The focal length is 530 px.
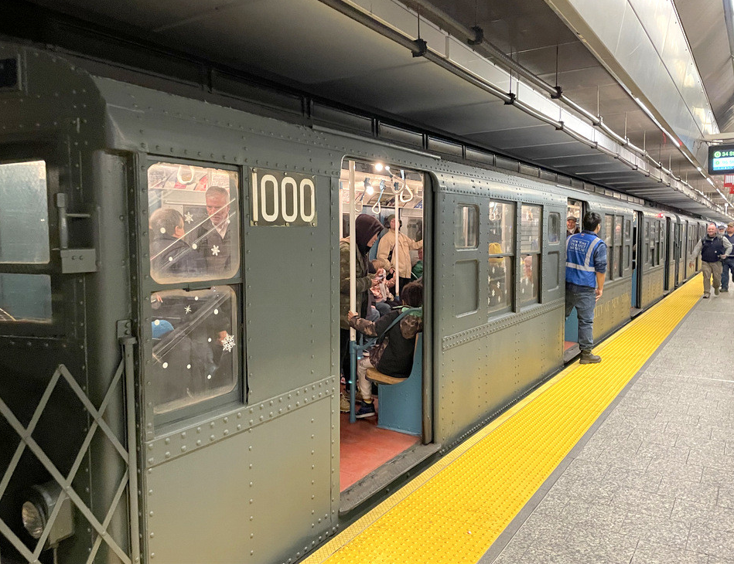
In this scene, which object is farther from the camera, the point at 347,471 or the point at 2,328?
the point at 347,471

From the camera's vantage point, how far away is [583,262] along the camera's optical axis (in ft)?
23.4

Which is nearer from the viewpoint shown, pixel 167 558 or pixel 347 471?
pixel 167 558

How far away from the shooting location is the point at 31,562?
5.87 feet

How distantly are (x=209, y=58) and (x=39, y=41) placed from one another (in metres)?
0.89

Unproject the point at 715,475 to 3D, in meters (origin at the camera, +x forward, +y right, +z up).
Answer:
(3.95, 2.59, -1.44)

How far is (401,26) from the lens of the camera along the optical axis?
2.73 metres

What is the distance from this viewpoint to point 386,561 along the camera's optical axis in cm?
288

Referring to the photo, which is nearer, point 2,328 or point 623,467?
point 2,328

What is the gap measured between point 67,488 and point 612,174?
8.91m

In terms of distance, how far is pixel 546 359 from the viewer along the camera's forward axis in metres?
6.51

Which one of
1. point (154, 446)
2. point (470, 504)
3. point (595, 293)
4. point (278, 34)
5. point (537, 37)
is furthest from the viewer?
point (595, 293)

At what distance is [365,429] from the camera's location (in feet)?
15.5

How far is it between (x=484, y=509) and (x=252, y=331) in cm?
200

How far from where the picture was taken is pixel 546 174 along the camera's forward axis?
8038 millimetres

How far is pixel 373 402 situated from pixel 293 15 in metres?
3.80

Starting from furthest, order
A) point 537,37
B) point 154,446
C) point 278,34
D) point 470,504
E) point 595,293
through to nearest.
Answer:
point 595,293, point 537,37, point 470,504, point 278,34, point 154,446

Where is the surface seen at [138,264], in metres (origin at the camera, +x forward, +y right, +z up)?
(2.05, -0.88, 0.07)

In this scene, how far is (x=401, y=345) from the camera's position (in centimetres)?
458

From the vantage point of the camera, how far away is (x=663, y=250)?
14036 millimetres

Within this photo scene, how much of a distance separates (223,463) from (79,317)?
3.07 feet

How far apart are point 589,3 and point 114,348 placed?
3952mm

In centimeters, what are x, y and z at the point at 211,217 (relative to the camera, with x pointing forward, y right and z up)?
(238, -70, 29)
